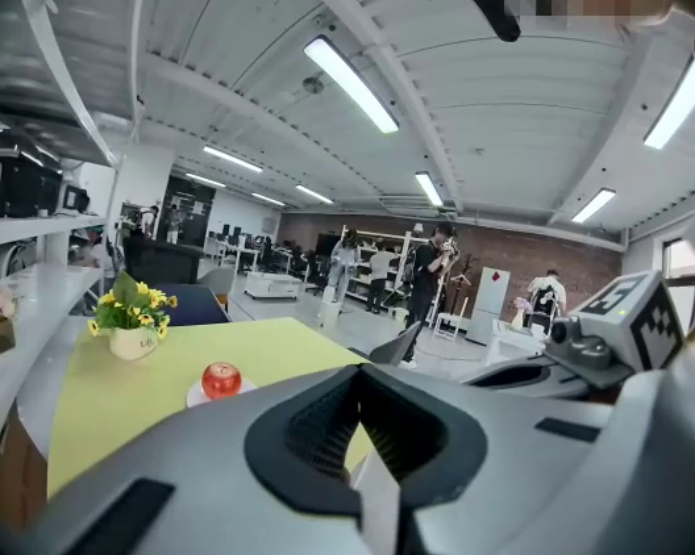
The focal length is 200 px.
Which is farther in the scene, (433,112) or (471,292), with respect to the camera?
(471,292)

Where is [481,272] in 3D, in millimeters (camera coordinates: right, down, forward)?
(2783, -76, 3679)

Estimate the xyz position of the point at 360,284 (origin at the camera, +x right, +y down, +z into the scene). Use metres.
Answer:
(0.309, 0.181, 4.904)

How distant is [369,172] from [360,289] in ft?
8.833

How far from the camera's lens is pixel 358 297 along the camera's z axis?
4871 millimetres

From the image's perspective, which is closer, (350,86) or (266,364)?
(266,364)

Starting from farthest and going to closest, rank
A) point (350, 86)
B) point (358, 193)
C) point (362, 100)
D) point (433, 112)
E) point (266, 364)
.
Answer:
point (358, 193)
point (433, 112)
point (362, 100)
point (350, 86)
point (266, 364)

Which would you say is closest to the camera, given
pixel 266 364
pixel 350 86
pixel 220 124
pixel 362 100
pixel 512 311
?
pixel 266 364

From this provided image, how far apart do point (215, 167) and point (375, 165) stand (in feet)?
14.191

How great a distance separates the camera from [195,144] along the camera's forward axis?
125.77 inches

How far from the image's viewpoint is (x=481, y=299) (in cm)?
339.6

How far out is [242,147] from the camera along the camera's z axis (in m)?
3.391

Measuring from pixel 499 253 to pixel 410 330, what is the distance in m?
3.875

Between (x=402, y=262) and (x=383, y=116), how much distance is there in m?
3.221

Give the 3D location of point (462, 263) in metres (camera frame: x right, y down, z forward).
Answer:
(2.472, -0.283, 3.902)

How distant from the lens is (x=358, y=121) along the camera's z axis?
2204mm

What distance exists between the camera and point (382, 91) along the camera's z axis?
1.590 metres

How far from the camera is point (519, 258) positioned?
10.810ft

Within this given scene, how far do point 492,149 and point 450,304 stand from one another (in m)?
3.002

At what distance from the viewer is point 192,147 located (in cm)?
337.4

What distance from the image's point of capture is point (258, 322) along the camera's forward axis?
30.74 inches

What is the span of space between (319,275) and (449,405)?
16.646ft

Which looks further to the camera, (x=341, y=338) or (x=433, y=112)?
(x=341, y=338)
